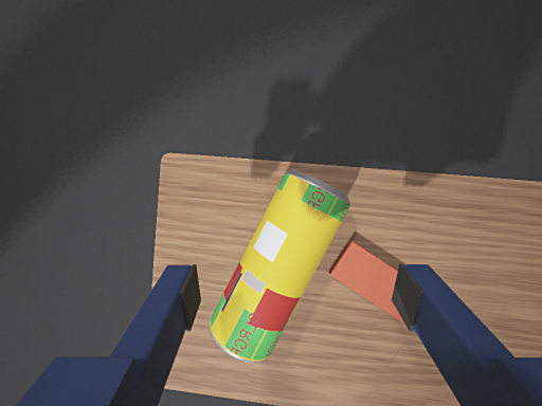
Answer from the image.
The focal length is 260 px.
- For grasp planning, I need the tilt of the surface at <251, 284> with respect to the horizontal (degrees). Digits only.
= 25
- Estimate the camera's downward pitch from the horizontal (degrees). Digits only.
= 85
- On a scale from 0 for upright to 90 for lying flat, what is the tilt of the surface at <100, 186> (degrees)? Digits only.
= 90
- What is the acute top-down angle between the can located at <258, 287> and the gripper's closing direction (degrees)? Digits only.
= 63
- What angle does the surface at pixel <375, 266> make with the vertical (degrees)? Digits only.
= 90
